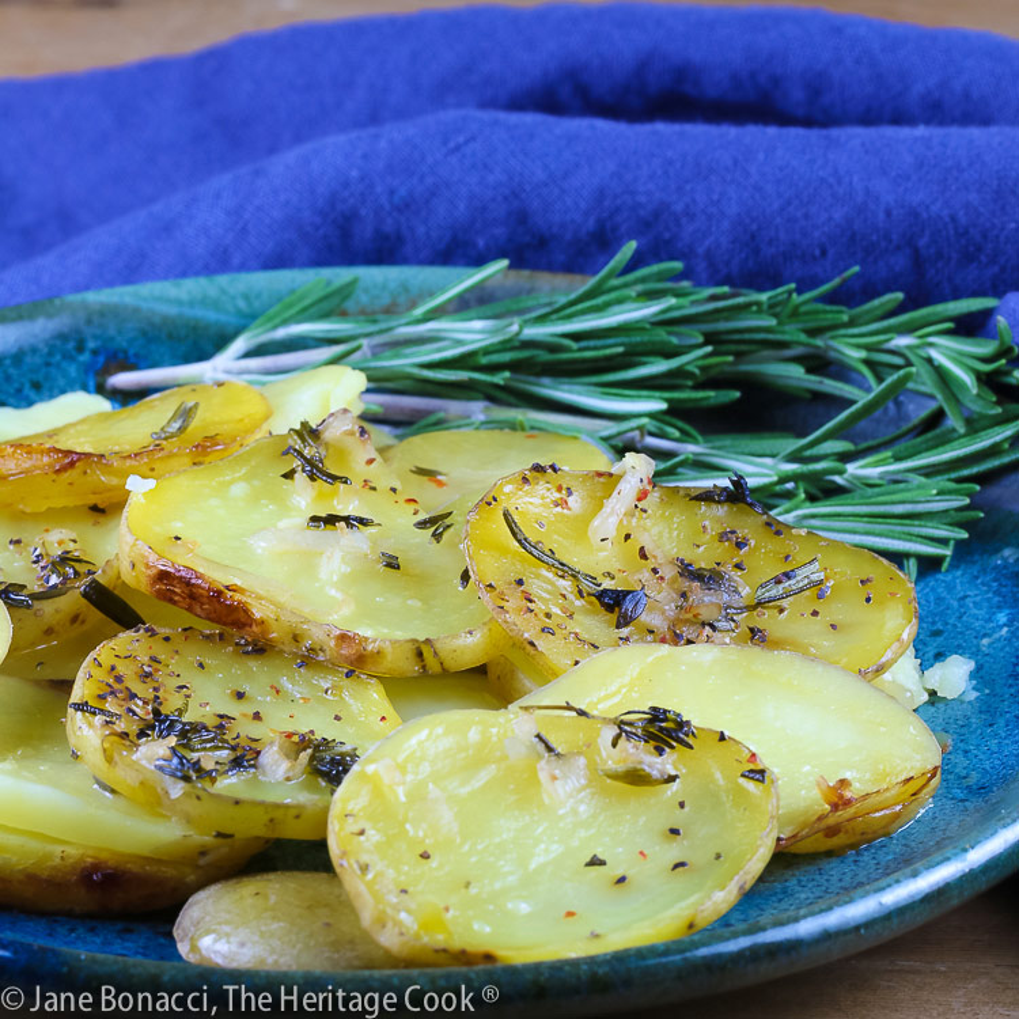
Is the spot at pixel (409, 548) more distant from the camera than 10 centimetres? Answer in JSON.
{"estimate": true}
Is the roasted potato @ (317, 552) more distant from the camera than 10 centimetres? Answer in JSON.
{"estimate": true}
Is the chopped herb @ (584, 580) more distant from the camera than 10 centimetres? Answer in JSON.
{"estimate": true}
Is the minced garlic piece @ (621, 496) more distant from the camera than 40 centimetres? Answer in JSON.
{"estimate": false}
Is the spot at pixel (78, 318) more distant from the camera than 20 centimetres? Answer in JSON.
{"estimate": true}
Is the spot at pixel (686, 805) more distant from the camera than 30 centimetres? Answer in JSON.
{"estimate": false}
